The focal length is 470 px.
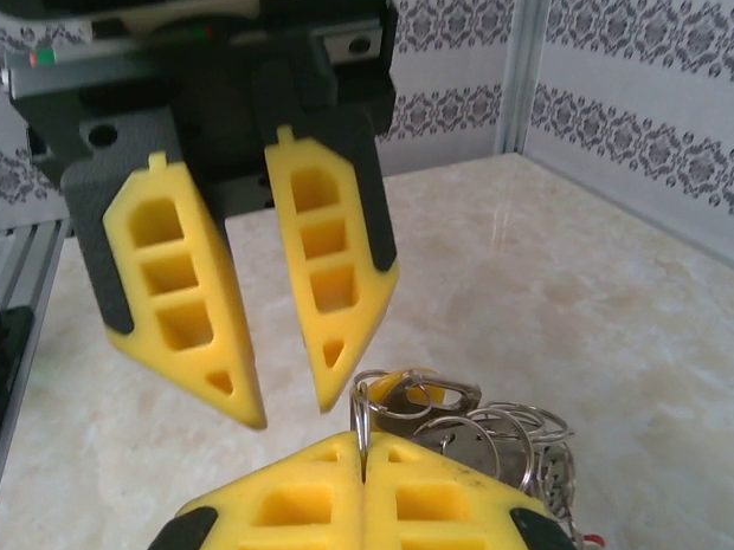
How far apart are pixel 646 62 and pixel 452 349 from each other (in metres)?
0.47

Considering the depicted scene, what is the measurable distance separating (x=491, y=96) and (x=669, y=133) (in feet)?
1.00

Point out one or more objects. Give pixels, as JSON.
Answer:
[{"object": "yellow tag", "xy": [385, 385]}]

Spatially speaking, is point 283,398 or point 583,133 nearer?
point 283,398

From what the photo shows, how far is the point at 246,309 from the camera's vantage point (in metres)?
0.47

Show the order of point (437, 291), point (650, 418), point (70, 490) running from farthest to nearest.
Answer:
point (437, 291) > point (650, 418) > point (70, 490)

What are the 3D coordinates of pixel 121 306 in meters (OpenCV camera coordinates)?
(-0.052, 0.007, 0.098)

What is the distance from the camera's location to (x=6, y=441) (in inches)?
13.72

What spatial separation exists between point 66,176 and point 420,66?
28.31 inches

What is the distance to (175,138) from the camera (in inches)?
4.06

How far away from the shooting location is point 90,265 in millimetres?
97

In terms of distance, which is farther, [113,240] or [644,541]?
[644,541]

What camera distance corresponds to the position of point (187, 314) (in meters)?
0.10

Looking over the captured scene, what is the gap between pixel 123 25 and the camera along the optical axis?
0.358ft

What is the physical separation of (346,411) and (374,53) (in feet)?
0.96

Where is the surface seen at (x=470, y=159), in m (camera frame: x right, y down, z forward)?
(0.190, -0.212, 0.857)

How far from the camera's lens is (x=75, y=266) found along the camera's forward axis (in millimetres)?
548

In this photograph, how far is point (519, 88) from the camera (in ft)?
2.61
